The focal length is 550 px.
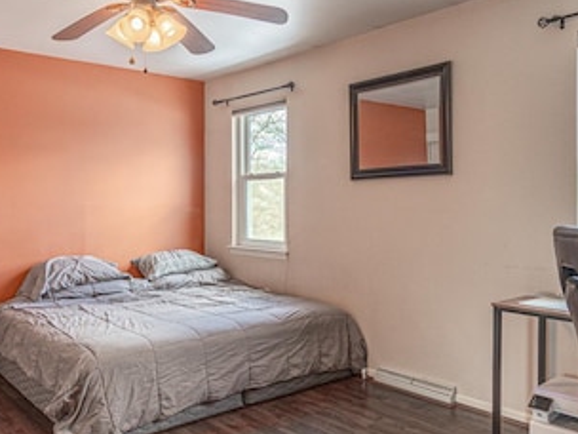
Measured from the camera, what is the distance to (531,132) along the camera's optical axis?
9.66 feet

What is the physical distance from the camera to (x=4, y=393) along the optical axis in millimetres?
3633

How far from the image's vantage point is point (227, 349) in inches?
128

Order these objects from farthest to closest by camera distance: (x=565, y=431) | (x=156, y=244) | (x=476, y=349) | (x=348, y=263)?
(x=156, y=244) > (x=348, y=263) > (x=476, y=349) > (x=565, y=431)

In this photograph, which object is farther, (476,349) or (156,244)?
(156,244)

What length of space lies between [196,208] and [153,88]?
1.19m

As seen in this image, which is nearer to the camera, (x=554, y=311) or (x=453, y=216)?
(x=554, y=311)

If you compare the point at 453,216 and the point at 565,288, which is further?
the point at 453,216

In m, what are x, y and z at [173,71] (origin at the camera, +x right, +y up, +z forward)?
(-1.03, 1.31, 5.02)

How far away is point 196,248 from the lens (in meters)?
5.43

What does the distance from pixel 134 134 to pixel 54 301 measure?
5.42ft

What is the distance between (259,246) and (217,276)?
0.47 metres

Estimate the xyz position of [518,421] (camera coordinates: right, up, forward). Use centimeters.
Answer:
(126, -112, 302)

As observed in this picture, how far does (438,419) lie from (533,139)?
5.32ft

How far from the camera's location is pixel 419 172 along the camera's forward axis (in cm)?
348

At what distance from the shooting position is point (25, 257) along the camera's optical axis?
4434 millimetres

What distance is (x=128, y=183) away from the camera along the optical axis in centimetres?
499

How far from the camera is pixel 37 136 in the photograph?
4.48 metres

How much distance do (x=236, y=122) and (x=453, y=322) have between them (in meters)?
2.74

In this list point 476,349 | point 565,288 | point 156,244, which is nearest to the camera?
point 565,288

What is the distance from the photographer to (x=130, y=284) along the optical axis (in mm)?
4505

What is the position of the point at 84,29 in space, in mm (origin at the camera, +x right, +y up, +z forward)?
(-1016, 935, 2793)

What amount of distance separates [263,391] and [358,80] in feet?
7.16
